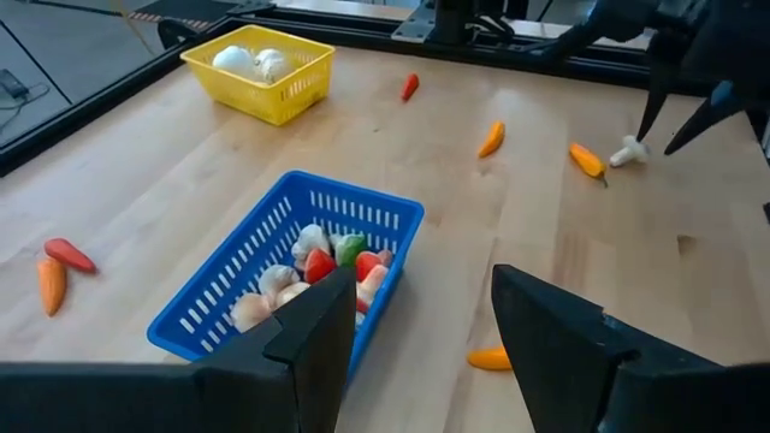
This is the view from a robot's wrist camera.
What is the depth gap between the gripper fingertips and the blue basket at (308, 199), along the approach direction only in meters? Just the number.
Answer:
0.20
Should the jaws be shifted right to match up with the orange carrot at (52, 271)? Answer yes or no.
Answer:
no
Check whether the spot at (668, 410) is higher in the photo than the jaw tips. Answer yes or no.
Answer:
no
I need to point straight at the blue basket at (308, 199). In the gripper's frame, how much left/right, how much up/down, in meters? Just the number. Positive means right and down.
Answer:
-0.07, 0.03
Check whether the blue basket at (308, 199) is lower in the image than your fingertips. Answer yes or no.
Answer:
no
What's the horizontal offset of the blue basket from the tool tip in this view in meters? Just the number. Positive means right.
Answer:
-0.07
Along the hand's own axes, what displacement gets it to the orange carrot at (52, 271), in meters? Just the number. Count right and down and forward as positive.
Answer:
-0.27, 0.08, 0.17
